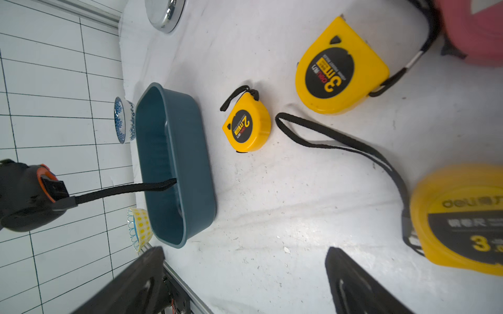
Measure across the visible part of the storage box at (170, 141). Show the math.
True size ≈ 20.7 cm
Edge pixels: (161, 86), (187, 239)
Size in the image = √((187 - 161)² + (239 - 86)²) = 155 px
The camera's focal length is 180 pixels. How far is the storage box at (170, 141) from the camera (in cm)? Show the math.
Distance = focal length × true size / size in the image = 180 × 20.7 / 155 = 24.0 cm
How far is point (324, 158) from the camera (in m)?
0.167
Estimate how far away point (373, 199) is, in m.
0.144
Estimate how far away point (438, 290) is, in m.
0.122
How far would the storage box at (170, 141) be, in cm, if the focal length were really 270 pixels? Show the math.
Distance = focal length × true size / size in the image = 270 × 20.7 / 155 = 36.1 cm
